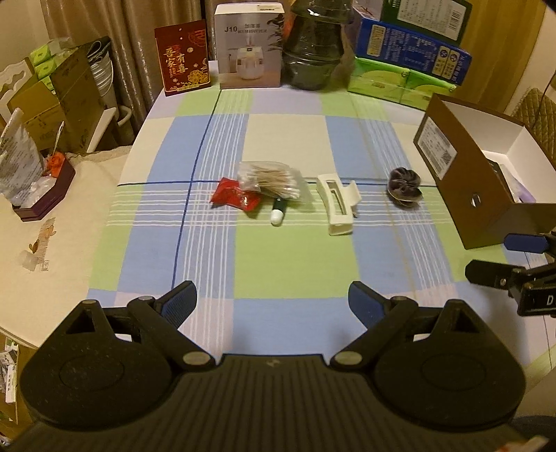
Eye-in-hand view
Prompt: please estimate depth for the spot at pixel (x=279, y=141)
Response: ~41.6 cm

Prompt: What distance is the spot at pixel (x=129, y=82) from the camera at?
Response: ~123.1 cm

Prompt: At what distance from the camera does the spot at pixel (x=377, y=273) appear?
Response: ~29.3 cm

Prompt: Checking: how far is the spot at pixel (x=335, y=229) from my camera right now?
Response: ~31.6 cm

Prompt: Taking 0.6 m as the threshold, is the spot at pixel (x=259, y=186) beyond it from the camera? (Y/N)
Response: N

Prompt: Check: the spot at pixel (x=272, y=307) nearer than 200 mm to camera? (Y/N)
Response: N

